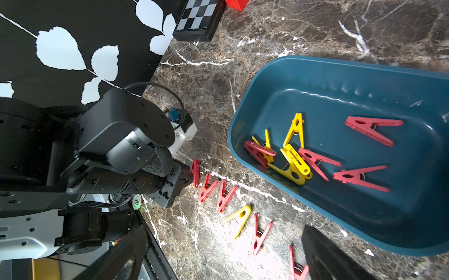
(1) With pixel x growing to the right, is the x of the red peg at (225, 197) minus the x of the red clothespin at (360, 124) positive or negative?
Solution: Negative.
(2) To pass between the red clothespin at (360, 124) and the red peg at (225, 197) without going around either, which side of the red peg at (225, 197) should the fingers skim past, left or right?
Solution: Right.
